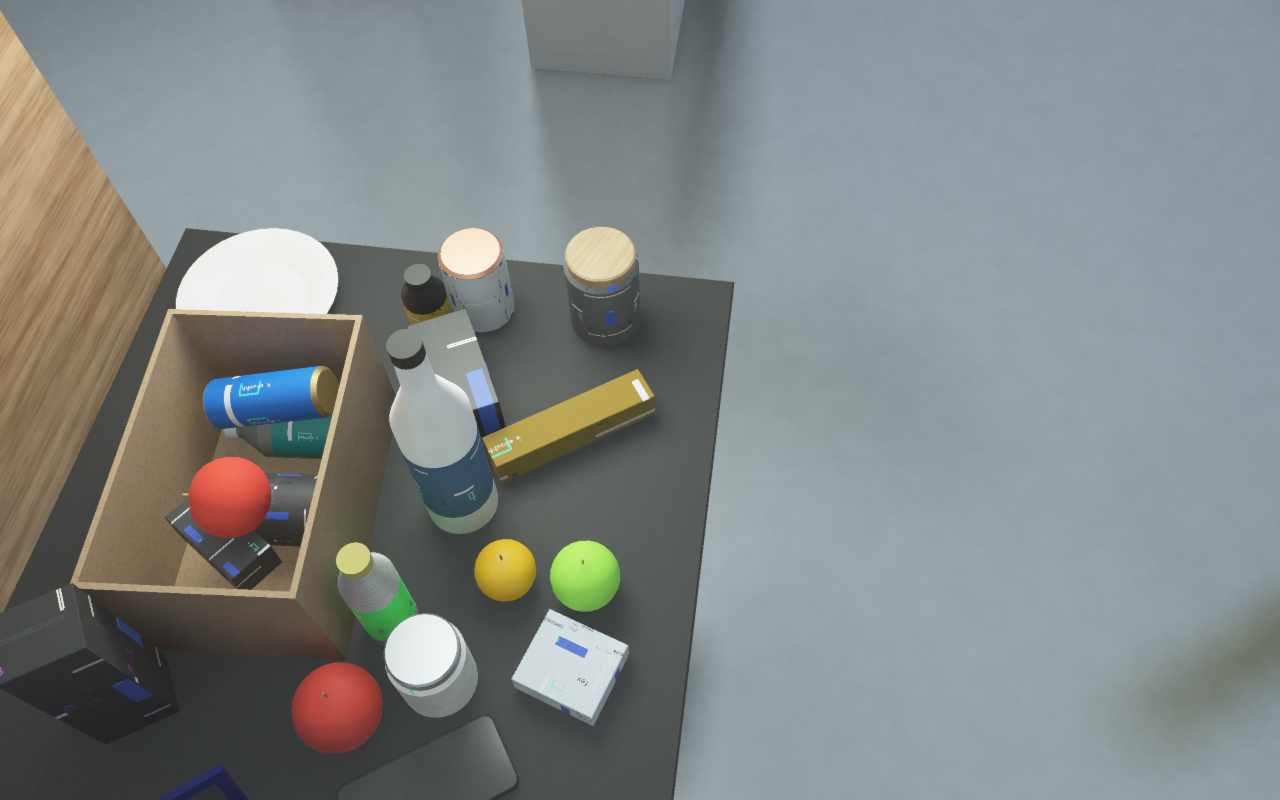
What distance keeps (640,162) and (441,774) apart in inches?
63.74

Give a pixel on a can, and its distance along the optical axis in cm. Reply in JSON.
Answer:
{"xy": [477, 278], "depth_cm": 116.0}

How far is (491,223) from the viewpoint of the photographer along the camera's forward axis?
7.362 ft

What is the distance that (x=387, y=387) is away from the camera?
115.4cm

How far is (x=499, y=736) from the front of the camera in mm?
996

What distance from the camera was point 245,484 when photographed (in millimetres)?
951

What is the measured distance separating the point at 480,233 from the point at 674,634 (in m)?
0.494

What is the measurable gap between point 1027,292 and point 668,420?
1.224 meters

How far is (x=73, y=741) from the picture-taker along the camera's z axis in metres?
1.010

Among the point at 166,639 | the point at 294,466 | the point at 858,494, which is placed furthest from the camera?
the point at 858,494

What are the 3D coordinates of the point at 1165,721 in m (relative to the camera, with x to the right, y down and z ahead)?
(0.837, 0.512, 1.672)

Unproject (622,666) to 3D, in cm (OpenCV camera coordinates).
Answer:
(-1.7, 26.2, 103.3)

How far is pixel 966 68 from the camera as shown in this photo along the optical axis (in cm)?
246.2

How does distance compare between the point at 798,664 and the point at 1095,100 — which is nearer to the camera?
the point at 798,664

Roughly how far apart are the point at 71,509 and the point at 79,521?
0.019 m

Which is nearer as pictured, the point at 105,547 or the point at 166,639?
the point at 105,547

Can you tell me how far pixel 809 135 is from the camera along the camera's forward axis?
236.0 cm

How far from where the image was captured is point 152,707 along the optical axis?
99.0 cm
